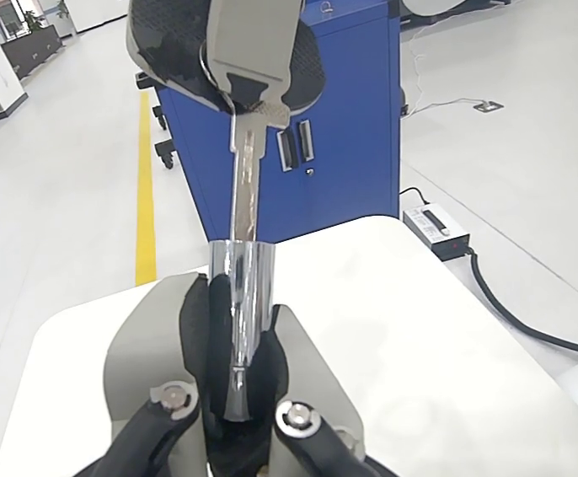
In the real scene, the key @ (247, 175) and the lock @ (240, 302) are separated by 1.5 inches, point to point.
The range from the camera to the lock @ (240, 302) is 4.5 inches.
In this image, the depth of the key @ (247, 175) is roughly 4.9 inches.
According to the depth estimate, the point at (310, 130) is 46.0 inches from the camera.
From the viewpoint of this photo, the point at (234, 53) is 4.4 inches away.
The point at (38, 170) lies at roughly 127.3 inches from the camera.
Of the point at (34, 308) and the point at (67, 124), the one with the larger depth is the point at (67, 124).
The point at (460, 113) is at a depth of 100.9 inches.
